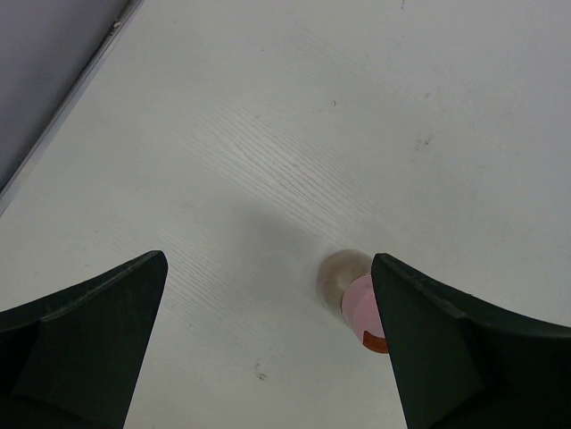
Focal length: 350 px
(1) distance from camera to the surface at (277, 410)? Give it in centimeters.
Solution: 33.8 centimeters
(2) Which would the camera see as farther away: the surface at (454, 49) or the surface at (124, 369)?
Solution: the surface at (454, 49)
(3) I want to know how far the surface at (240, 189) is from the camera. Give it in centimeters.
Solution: 32.4 centimeters
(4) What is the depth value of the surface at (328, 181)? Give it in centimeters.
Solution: 32.8 centimeters
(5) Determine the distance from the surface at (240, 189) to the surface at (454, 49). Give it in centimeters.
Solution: 24.1 centimeters
